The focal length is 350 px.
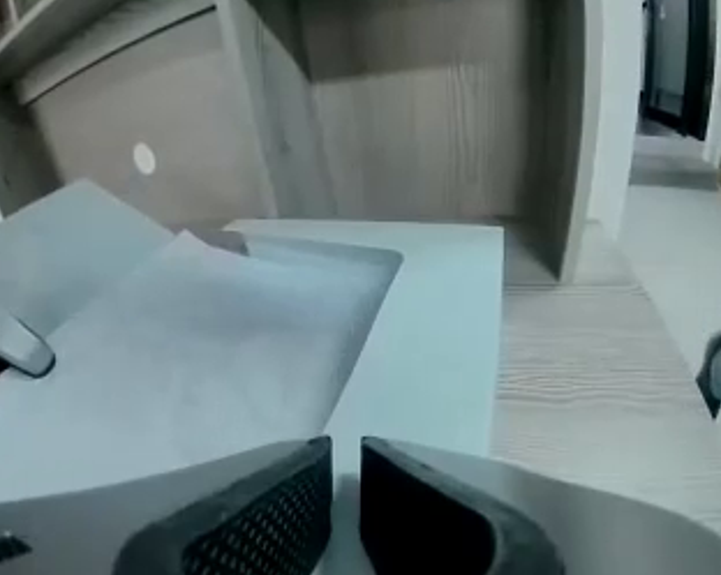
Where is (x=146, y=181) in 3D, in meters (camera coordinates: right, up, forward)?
(-0.345, 0.171, 0.493)

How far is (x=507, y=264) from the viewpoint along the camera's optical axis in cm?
29.9

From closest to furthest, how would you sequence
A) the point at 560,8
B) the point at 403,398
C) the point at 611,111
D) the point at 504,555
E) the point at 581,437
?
the point at 504,555 → the point at 403,398 → the point at 581,437 → the point at 560,8 → the point at 611,111

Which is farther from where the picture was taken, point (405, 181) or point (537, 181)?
point (405, 181)

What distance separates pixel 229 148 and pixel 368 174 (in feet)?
0.625

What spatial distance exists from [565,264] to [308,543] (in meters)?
0.261

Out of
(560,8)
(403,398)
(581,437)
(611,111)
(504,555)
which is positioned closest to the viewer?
(504,555)

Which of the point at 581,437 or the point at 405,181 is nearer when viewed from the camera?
the point at 581,437

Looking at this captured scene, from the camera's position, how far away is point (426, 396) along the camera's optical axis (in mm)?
139

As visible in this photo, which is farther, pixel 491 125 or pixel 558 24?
pixel 491 125

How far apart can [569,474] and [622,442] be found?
38 millimetres

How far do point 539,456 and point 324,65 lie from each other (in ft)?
1.290

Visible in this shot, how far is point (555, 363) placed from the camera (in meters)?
0.206

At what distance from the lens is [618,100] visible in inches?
10.90

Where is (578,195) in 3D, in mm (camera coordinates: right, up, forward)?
(159, 66, 225)

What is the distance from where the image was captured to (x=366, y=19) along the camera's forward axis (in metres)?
0.296

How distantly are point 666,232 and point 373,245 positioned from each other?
2402 mm

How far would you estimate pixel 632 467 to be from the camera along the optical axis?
144 mm

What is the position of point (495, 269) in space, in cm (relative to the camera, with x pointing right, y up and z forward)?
(7.9, 1.0, 19.6)

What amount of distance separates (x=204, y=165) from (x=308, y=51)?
22.0 cm

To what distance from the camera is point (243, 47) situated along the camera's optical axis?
0.231 metres

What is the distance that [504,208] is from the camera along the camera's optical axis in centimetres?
37.7

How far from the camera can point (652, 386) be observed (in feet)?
0.576
